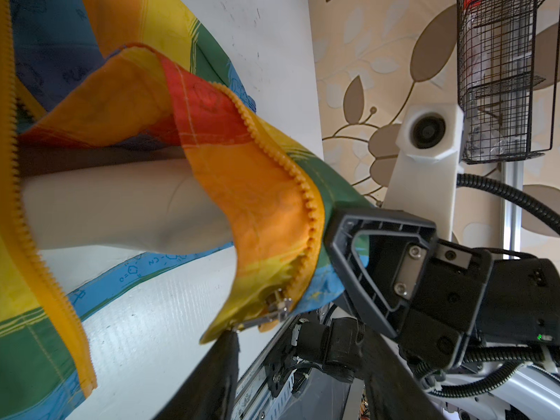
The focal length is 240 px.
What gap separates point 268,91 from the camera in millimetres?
415

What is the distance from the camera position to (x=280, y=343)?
0.41 m

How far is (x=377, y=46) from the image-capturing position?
1.833 ft

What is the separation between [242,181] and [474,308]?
0.14 metres

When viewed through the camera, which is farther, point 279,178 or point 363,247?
point 363,247

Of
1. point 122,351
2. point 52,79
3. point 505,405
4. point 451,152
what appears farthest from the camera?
point 505,405

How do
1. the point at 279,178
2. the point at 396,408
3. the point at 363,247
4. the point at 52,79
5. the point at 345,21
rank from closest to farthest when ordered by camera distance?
the point at 396,408, the point at 279,178, the point at 363,247, the point at 52,79, the point at 345,21

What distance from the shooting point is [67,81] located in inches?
7.10

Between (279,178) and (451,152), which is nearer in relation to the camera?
(279,178)

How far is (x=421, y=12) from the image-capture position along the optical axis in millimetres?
499

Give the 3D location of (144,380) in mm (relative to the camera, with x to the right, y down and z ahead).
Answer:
(-125, 150, 235)

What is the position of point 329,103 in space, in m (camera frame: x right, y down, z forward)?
(0.142, -0.277, 0.649)

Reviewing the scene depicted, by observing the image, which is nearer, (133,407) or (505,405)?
(133,407)

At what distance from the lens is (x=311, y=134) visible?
1.830ft

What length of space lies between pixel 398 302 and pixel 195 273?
23.0 cm

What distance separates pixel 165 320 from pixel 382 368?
24.3cm

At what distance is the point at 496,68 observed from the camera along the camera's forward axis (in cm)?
42.1

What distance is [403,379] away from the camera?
0.06 metres

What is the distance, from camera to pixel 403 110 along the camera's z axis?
21.89 inches

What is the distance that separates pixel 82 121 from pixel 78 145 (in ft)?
0.09

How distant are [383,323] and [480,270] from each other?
2.53 inches

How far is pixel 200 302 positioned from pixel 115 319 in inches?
3.45

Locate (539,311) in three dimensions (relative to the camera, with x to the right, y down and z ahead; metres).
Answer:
(0.172, 0.063, 0.140)
